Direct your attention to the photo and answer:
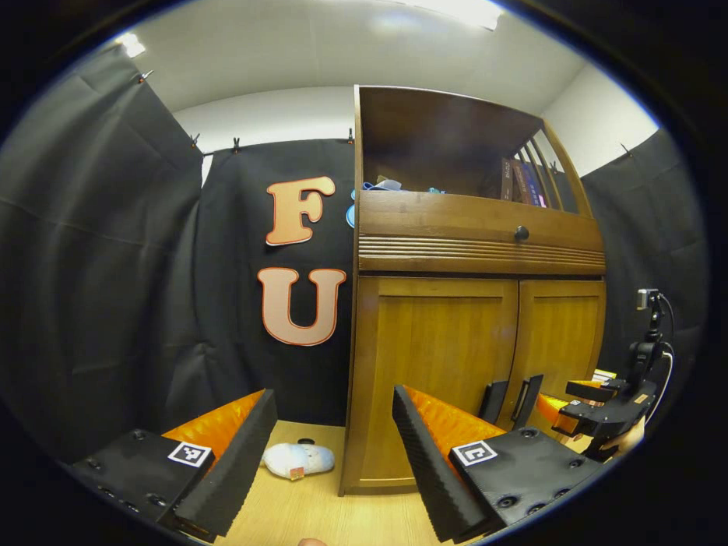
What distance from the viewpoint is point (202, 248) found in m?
0.83

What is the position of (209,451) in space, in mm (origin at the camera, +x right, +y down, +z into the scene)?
(-54, 75, 55)

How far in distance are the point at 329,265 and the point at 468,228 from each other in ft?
1.88

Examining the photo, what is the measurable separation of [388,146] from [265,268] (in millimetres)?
695

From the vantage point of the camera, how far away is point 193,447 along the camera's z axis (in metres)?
0.05

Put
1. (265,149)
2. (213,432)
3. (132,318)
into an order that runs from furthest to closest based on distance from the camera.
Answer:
(265,149)
(132,318)
(213,432)

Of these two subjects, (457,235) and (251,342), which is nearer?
(457,235)

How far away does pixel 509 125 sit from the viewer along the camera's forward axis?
56.9cm

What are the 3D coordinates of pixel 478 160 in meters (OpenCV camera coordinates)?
(0.463, -0.495, 0.815)

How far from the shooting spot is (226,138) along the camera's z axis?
3.561 ft

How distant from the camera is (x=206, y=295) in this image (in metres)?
0.81

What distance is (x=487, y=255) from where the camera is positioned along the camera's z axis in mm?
373

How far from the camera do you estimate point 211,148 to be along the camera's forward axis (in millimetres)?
1041

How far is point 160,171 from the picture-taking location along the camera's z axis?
2.039 ft

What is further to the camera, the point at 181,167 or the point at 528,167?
the point at 181,167

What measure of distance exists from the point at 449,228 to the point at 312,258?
1.940ft

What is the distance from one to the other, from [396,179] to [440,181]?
0.541 ft

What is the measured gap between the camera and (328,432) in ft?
2.35

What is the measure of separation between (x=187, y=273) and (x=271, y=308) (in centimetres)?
35.9

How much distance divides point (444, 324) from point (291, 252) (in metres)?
0.67

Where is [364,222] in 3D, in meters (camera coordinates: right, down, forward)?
(0.001, -0.091, 0.389)

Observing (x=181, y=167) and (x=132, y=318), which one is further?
(x=181, y=167)

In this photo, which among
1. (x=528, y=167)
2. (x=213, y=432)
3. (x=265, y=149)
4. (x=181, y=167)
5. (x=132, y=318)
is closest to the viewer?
(x=213, y=432)
